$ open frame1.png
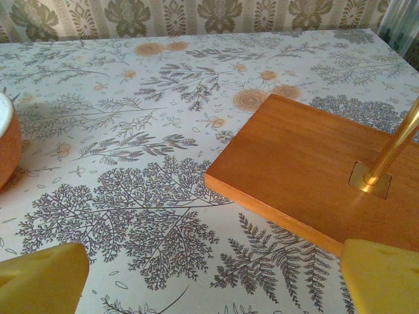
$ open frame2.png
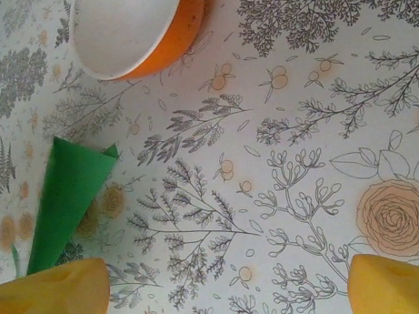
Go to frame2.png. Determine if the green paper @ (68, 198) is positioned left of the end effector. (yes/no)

yes

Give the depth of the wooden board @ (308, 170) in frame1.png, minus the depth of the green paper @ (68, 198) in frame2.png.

-14.2 cm

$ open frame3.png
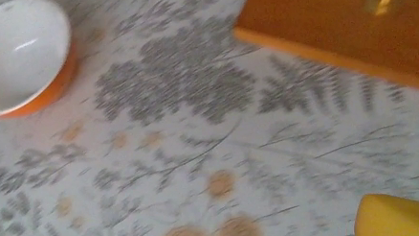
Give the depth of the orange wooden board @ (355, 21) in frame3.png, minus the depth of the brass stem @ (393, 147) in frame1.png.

13.8 cm

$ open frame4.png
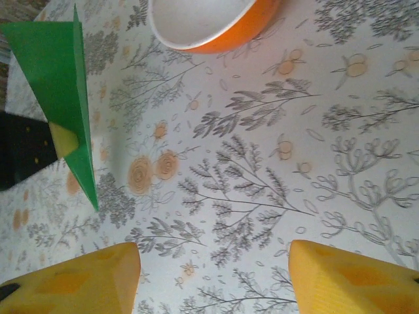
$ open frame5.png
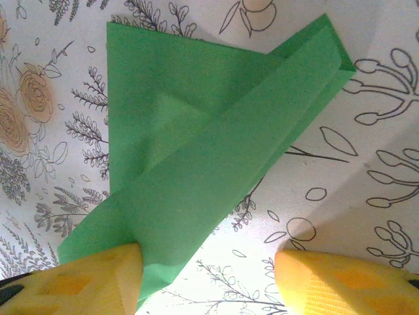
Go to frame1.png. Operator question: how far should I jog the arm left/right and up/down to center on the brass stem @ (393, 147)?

right by 11.5 cm and up by 0.9 cm

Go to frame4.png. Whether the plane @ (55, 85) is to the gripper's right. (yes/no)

no

